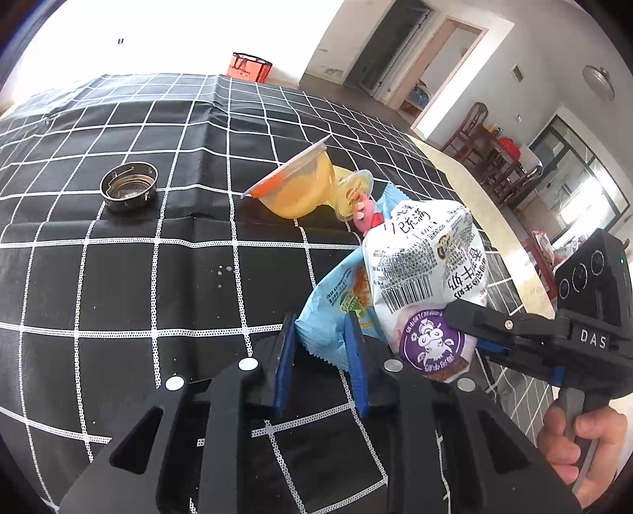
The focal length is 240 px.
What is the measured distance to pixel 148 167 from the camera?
5.13 inches

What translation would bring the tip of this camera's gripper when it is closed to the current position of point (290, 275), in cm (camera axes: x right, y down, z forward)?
(-1.8, -2.6, 1.6)

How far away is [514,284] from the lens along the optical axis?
32.6 cm

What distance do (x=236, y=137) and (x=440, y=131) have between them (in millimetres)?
3242

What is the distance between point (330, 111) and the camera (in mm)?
373

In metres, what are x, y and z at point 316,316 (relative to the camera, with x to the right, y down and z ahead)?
(-0.002, 0.026, 0.112)

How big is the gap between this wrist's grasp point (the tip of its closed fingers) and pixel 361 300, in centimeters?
2.8

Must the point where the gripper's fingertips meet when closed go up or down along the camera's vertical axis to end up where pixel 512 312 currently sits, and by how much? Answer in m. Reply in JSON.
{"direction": "down", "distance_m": 0.039}

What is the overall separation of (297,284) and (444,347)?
0.094m

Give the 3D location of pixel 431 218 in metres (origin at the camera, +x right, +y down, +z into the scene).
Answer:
(0.062, -0.024, 0.125)

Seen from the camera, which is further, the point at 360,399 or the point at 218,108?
the point at 218,108

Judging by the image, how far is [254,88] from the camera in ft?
1.061

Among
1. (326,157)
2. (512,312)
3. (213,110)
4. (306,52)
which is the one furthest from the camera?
(306,52)

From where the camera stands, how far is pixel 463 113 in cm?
230.3

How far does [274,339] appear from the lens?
0.312 ft

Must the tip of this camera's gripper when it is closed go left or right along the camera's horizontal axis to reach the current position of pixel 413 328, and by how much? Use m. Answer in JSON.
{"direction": "right", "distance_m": 0.052}

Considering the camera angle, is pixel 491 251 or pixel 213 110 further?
pixel 491 251

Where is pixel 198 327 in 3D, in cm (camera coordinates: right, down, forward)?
(-5.9, 3.2, 10.4)

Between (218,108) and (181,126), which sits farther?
(218,108)

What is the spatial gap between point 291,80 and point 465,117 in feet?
7.432

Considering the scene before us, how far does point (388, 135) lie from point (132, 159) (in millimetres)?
448

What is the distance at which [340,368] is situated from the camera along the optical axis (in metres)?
0.126

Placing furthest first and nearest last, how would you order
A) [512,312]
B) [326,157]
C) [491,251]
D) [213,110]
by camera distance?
[491,251], [512,312], [213,110], [326,157]

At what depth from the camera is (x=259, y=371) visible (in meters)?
0.073

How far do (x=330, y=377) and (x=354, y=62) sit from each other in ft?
12.283

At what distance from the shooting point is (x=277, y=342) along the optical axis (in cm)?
9.3

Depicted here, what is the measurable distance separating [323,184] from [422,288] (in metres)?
0.090
